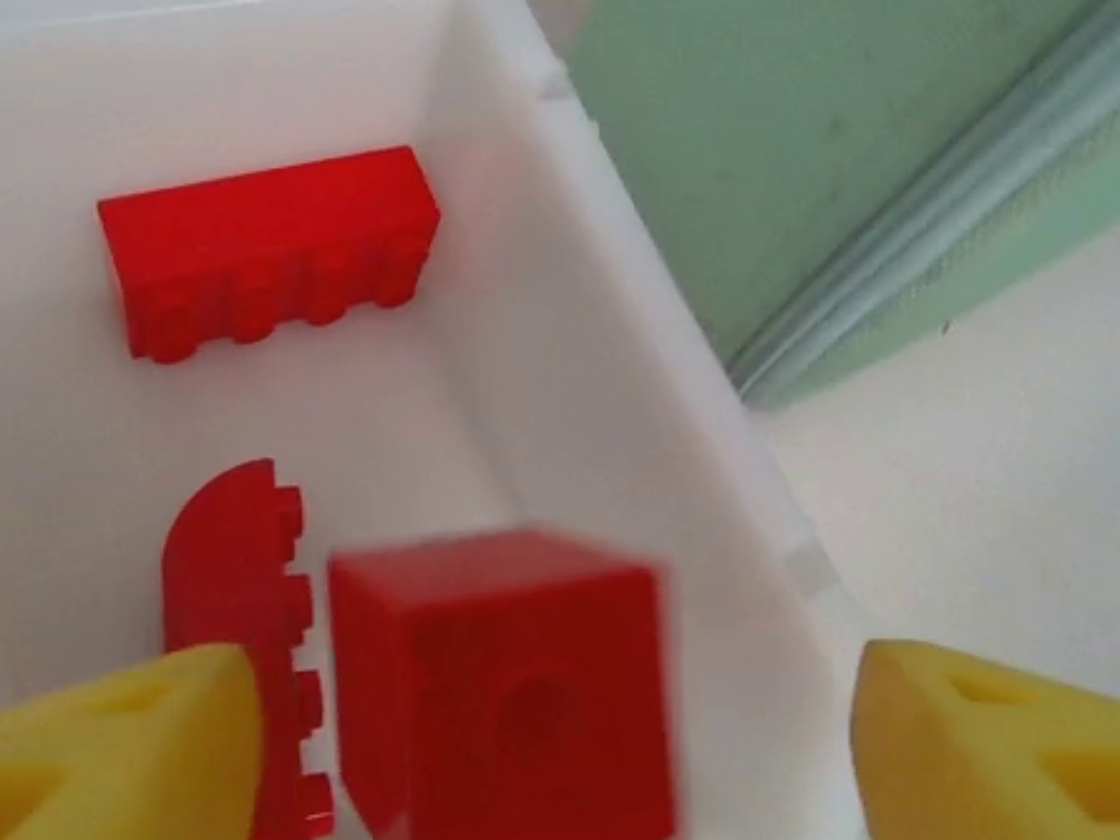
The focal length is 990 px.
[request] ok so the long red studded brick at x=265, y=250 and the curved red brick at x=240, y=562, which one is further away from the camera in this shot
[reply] The long red studded brick
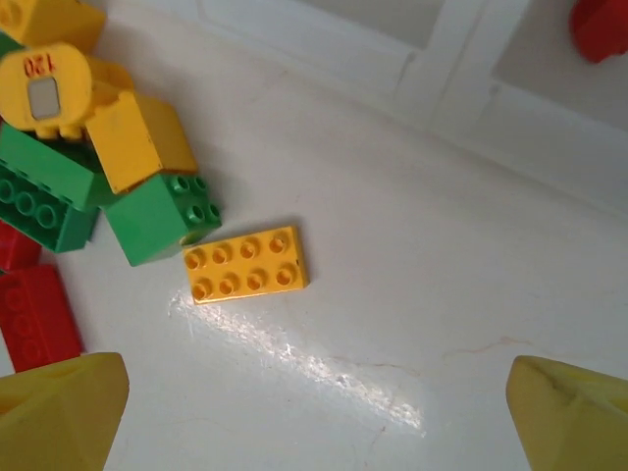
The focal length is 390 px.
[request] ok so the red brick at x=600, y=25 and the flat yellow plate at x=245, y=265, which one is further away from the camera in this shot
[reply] The flat yellow plate
